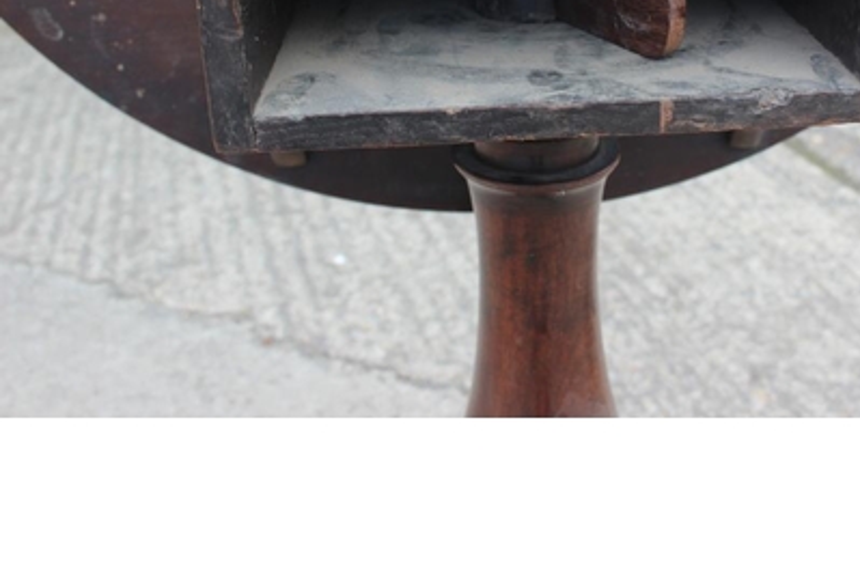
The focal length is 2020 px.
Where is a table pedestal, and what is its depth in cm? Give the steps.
Position in the image: (539, 278)
Endpoints: (537, 143), (542, 416)
Span in pixels = √((542 − 537)² + (416 − 143)²) = 273 px
Actual span ≈ 12.7 cm
Distance = focal length × actual span ÷ span in pixels = 2020 × 12.7 ÷ 273 = 94.0 cm
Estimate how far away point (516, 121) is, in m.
0.725
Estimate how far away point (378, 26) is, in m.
0.805
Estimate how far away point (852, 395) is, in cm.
126.6
